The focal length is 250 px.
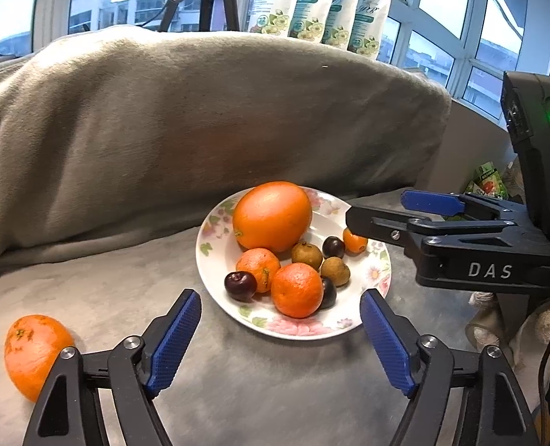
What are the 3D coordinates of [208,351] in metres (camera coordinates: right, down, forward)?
(-0.052, 0.098, 0.165)

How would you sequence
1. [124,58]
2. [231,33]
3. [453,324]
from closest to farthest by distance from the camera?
[124,58] < [231,33] < [453,324]

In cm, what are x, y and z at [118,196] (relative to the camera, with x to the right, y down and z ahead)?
(-14.2, -2.5, 19.0)

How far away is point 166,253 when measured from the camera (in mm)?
226

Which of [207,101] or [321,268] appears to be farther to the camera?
[321,268]

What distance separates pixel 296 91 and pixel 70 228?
26.2 centimetres

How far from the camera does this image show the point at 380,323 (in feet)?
0.272

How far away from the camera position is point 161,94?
15.2 cm

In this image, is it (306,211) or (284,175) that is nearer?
(306,211)

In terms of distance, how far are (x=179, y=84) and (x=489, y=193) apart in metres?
0.742

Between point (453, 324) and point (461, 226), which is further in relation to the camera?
point (453, 324)

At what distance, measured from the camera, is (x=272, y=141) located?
0.233m

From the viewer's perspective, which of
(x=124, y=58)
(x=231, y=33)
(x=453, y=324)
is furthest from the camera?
(x=453, y=324)

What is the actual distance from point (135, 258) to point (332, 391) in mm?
214

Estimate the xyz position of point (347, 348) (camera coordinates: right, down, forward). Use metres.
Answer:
(0.060, 0.104, 0.180)

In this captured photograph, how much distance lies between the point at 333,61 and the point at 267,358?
0.271 meters

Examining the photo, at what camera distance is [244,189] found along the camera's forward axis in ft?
0.869

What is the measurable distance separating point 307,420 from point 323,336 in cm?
6.7

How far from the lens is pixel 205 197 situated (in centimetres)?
24.6

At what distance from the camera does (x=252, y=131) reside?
0.214 meters

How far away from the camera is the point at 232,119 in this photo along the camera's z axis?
7.71 inches

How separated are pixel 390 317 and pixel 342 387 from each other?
0.113 metres

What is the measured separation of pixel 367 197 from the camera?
1.133ft
